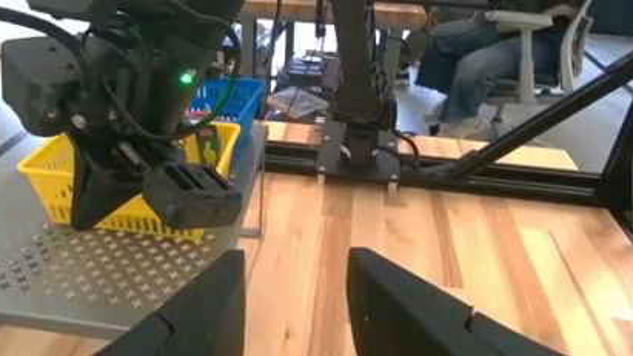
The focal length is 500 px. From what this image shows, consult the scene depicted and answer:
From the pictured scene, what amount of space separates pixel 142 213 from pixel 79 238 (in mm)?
57

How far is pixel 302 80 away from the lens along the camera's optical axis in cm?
296.6

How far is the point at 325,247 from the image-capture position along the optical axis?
0.64 meters

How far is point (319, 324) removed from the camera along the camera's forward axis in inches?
20.72

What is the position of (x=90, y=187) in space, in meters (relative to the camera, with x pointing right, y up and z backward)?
(-0.148, -0.006, -0.310)

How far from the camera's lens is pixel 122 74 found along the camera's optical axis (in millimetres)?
259

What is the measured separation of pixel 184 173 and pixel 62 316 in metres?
0.13

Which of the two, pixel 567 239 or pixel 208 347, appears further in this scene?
pixel 567 239

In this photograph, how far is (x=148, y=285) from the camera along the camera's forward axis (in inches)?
13.16

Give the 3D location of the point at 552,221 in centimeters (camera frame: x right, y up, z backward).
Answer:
(32.4, -6.1, -73.6)

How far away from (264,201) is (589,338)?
16.48 inches

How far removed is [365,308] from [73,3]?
18.6cm

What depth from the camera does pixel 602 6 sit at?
433.2 cm

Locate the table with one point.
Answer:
(438, 272)

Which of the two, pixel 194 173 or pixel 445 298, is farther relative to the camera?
pixel 194 173

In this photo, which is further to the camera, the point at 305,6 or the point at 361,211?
the point at 305,6

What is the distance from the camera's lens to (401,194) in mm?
765

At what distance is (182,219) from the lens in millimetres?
258
